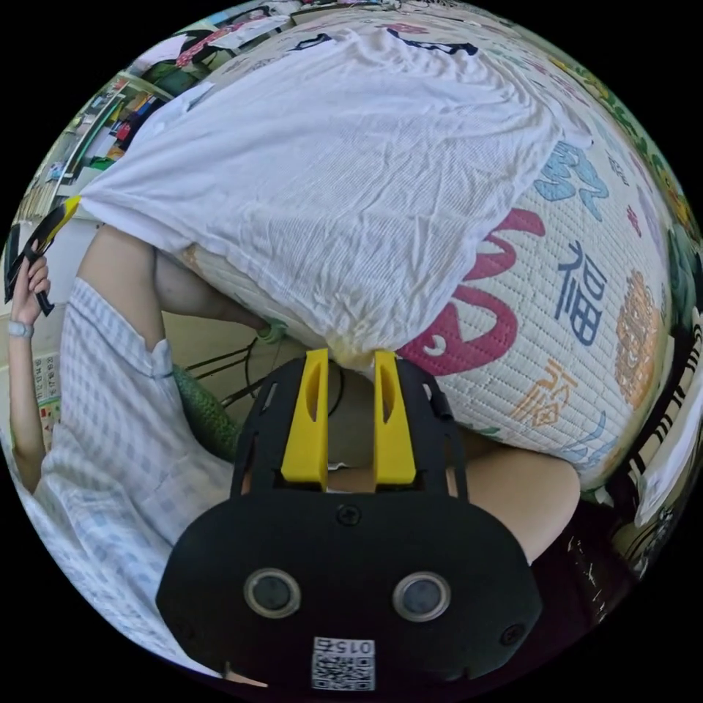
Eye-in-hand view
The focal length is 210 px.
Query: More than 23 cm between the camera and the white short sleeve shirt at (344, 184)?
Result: No.
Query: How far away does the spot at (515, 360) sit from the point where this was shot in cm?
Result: Approximately 12.8 cm.
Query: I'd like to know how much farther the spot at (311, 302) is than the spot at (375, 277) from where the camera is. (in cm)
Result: Approximately 2.2 cm.
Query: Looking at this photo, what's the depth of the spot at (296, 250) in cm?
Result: Approximately 14.8 cm.
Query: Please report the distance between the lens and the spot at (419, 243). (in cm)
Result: Approximately 12.8 cm.
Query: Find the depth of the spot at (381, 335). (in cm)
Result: Approximately 14.5 cm.
